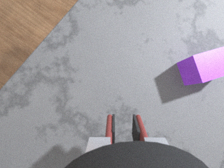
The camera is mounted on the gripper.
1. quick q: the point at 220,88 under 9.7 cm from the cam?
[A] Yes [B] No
B
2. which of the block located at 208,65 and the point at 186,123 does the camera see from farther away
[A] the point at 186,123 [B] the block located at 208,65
A
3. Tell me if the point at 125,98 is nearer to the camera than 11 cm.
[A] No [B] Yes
A
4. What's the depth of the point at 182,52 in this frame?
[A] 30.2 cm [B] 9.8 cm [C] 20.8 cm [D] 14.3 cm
C
